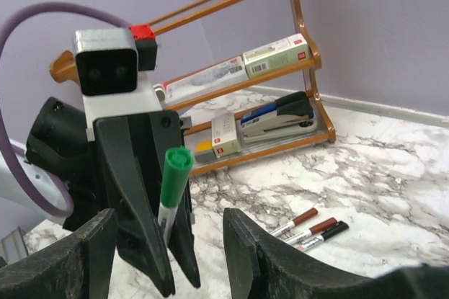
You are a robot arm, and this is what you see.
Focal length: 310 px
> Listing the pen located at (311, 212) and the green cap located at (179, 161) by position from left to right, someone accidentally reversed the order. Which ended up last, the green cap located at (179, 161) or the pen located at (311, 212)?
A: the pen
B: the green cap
B
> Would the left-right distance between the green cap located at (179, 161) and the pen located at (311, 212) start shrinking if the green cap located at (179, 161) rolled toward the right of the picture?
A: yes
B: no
A
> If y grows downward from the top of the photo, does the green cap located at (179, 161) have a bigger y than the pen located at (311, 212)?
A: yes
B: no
B
